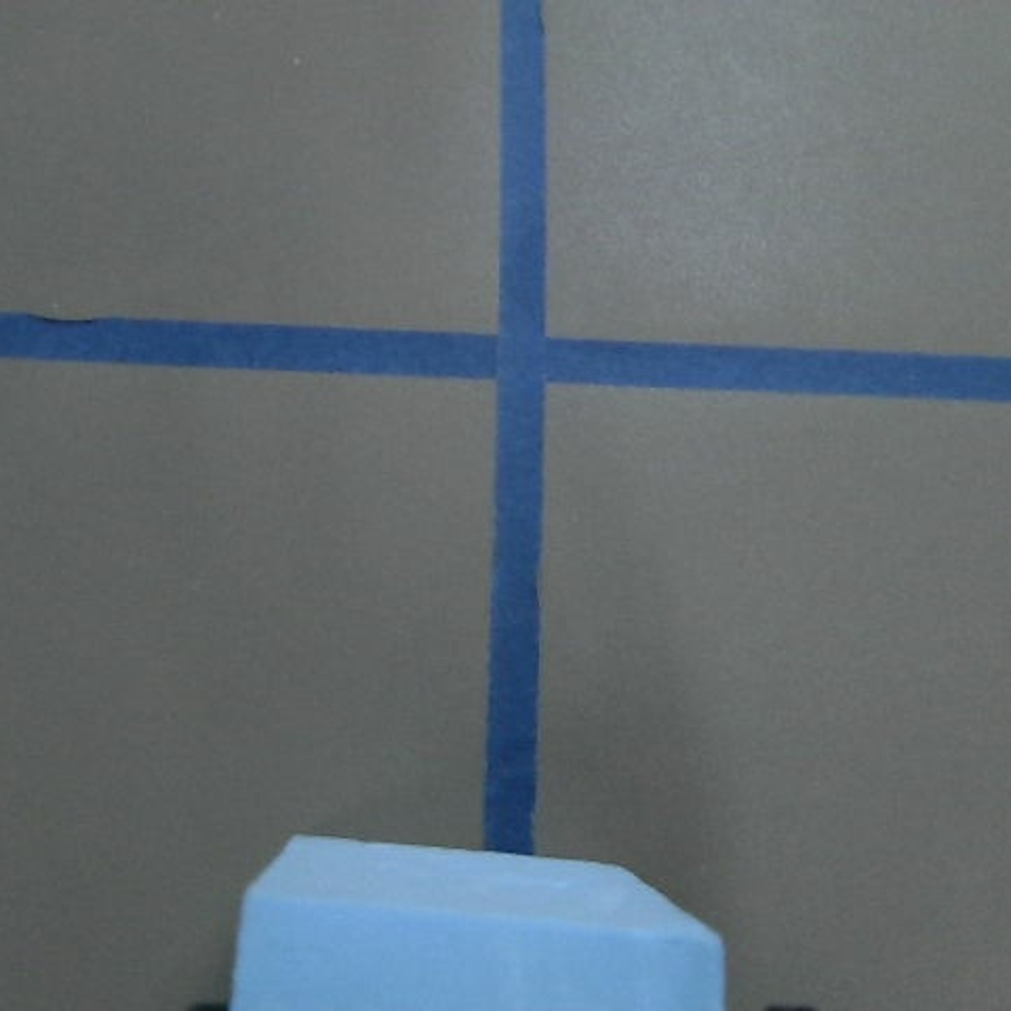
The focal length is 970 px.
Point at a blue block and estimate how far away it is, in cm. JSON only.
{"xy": [352, 925], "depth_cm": 12.8}
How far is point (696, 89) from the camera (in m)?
0.219
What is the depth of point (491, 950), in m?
0.128
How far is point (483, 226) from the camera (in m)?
0.213
